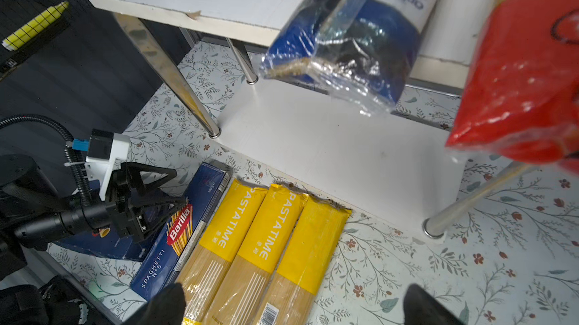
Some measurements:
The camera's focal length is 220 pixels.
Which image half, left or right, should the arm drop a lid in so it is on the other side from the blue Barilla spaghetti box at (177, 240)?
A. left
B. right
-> B.
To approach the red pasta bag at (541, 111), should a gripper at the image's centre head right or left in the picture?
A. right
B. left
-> A.
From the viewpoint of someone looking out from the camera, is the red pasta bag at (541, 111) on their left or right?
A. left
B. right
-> B.
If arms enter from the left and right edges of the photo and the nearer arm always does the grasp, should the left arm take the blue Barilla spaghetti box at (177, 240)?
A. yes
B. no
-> A.
